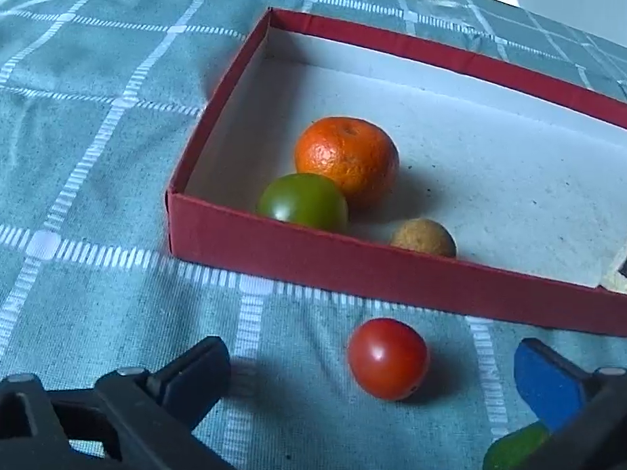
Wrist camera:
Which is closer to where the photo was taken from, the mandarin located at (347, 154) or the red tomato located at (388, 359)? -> the red tomato
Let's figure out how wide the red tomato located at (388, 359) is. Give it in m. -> Around 0.027 m, I'd say.
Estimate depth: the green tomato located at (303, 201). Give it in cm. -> Maybe 18.0 cm.
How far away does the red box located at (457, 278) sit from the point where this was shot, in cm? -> 18.0 cm.
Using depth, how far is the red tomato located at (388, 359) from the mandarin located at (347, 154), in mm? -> It comes to 90 mm.
